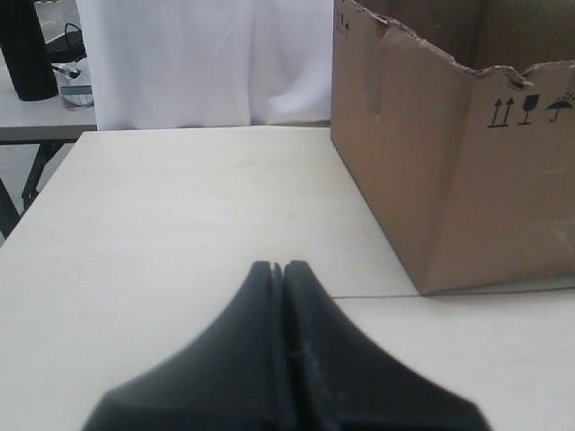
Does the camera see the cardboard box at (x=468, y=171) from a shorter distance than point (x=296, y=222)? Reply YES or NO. YES.
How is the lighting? Bright and fairly even
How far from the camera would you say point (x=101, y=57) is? 619 mm.
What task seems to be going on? Unclear; the gripper isn't holding anything visible
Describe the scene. A brown cardboard box with printed handling symbols stands on the right side of a mostly empty white table. A white cloth hangs behind the table, and some dark and clear items sit on a surface at the upper left. Dark gripper fingers reach in from the bottom edge.
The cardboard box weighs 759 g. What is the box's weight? The cardboard box weighs 759 g.
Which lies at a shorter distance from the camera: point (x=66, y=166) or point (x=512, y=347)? Point (x=512, y=347).
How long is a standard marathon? A standard marathon is about 42.2 kilometres long.
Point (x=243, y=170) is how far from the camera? 564 mm.
